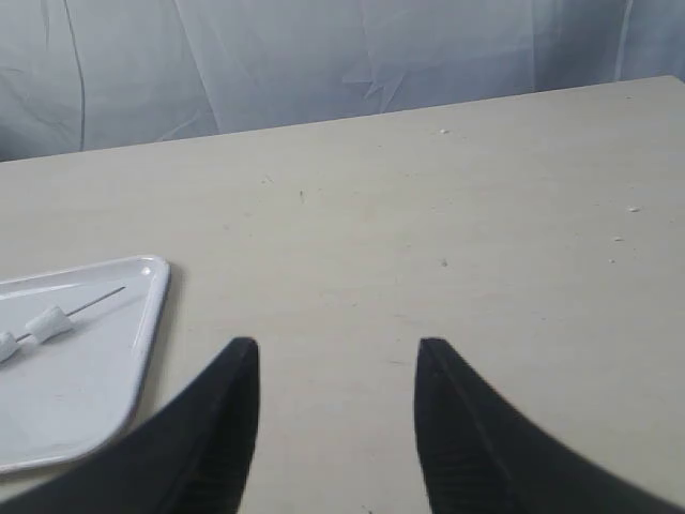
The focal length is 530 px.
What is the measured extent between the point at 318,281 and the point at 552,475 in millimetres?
358

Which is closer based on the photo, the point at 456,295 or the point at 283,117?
the point at 456,295

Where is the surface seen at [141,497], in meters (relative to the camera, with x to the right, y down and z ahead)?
(-0.023, 0.030, 0.061)

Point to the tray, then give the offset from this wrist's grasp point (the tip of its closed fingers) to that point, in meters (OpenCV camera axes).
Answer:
(150, 306), offset (-0.150, 0.025, 0.298)

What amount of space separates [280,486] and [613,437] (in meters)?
0.18

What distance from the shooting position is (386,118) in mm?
666

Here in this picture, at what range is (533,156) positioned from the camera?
53.0 cm

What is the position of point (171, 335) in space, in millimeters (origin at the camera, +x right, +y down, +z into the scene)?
(-127, 76, 398)

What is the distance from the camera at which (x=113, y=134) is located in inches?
33.68

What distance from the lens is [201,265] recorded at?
46.6 centimetres

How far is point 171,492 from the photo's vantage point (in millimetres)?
62

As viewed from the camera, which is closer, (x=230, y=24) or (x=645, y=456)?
(x=645, y=456)

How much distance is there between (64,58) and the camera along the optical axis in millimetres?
781

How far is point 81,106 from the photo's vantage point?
2.717 feet

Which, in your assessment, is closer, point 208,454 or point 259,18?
point 208,454

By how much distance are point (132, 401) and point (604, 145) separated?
1.572ft

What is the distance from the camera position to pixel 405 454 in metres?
0.29

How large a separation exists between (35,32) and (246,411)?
2.761 feet
